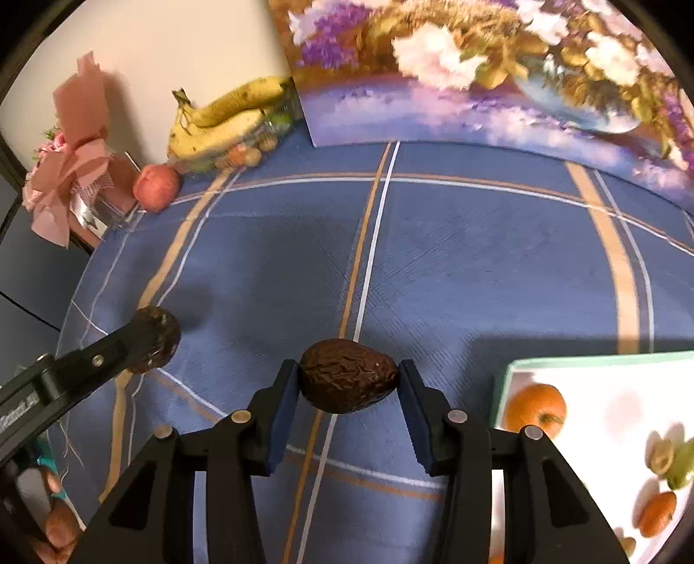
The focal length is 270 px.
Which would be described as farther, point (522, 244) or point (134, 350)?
point (522, 244)

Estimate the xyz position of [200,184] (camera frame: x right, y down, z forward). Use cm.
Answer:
(-21.5, -16.8, 32.5)

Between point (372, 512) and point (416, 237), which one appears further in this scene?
point (416, 237)

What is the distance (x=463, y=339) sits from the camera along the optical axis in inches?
5.74

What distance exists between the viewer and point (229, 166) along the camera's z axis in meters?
0.312

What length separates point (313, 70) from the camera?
198 millimetres

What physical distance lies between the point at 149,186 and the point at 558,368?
1.619 ft

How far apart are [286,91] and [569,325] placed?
13.95 inches

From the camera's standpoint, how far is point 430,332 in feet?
0.503

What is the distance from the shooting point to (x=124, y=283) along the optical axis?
0.278m

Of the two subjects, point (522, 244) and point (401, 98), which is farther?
point (401, 98)

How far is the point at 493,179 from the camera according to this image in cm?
19.0

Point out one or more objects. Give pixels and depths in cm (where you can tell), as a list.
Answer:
- dark wrinkled avocado (347, 381): 10.6 cm
- white tray (607, 391)

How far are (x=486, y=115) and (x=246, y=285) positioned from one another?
0.907 ft

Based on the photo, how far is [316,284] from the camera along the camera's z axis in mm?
188

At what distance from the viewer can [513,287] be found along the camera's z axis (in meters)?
0.148

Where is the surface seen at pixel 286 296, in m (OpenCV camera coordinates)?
(-0.043, -0.001, 0.191)

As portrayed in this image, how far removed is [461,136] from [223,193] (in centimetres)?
28.1
